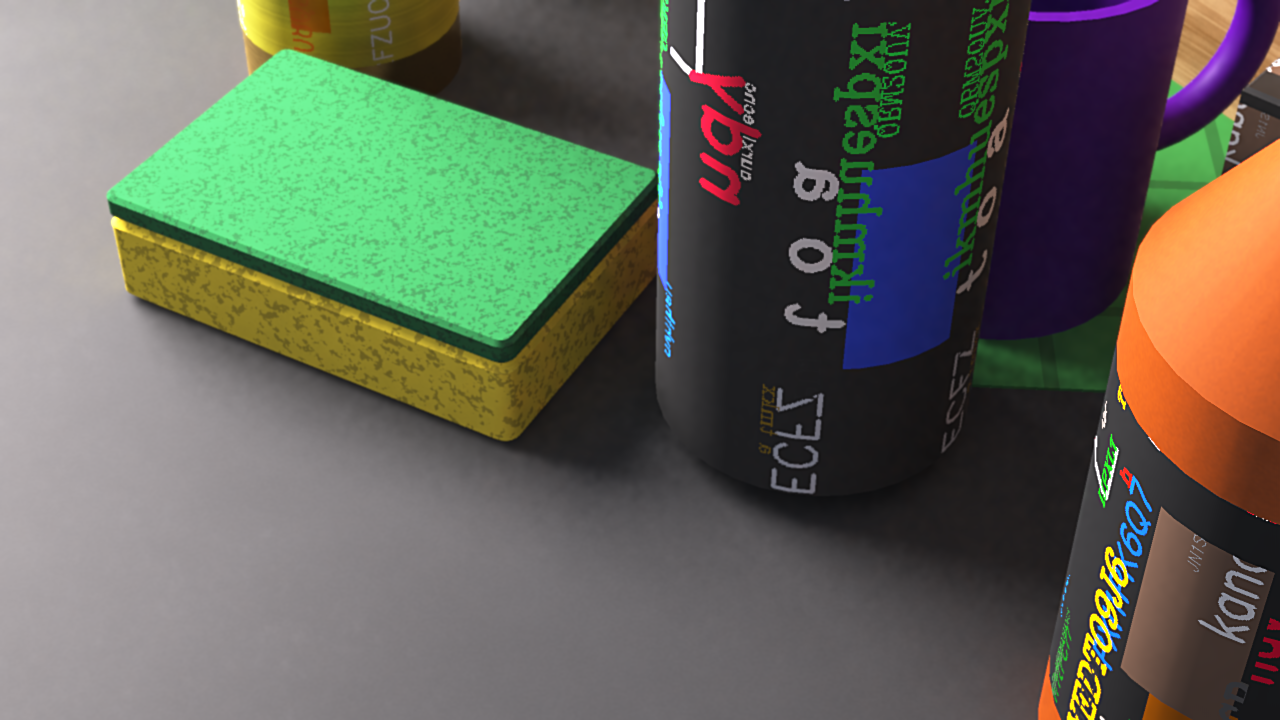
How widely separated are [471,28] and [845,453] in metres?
0.19

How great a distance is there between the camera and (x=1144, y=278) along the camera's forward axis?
0.29 metres

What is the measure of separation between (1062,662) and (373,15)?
23.2 cm

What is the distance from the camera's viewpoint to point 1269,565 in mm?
285

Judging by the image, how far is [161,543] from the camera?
1.290 feet

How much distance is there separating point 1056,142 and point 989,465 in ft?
0.21

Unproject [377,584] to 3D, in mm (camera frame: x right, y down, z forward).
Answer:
(-49, 42, 386)

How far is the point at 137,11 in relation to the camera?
53.3cm

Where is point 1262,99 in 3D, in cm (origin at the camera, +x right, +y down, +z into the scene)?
(11.4, -4.8, 37.5)

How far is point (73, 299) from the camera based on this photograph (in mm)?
447

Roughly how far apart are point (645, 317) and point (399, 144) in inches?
2.55

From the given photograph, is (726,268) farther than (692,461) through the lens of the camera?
No

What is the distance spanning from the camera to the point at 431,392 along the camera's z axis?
1.357 feet

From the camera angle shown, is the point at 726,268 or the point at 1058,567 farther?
the point at 1058,567

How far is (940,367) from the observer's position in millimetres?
383

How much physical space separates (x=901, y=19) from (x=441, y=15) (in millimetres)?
195

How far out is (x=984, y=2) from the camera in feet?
1.08

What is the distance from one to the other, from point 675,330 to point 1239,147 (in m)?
0.11

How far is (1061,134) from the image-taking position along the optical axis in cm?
40.2

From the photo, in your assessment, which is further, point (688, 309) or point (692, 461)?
point (692, 461)

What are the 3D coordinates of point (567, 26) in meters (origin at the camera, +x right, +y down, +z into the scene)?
(-0.019, -0.086, 0.529)

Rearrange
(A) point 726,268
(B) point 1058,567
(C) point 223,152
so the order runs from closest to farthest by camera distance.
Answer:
(A) point 726,268 → (B) point 1058,567 → (C) point 223,152

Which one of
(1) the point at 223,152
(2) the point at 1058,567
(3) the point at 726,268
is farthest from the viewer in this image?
(1) the point at 223,152
